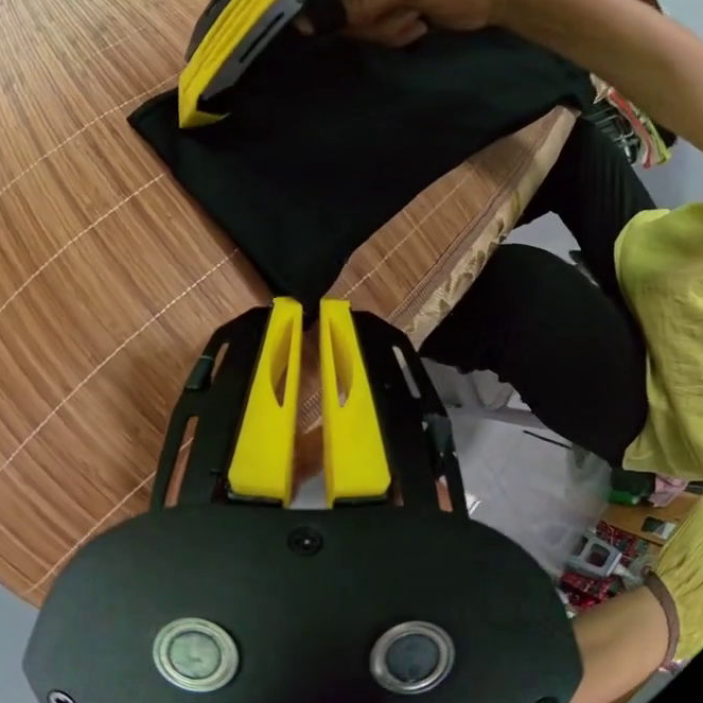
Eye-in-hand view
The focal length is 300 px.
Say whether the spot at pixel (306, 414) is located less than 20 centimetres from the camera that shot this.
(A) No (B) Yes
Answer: (A) No
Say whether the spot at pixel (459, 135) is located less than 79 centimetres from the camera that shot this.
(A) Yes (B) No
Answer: (A) Yes
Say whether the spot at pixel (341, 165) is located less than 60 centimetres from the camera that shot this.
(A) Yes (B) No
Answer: (A) Yes
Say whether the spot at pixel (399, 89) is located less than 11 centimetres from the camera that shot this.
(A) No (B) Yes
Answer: (A) No
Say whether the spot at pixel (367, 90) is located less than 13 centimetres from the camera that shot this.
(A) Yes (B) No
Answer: (B) No
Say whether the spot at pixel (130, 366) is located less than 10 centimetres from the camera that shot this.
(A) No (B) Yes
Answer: (A) No
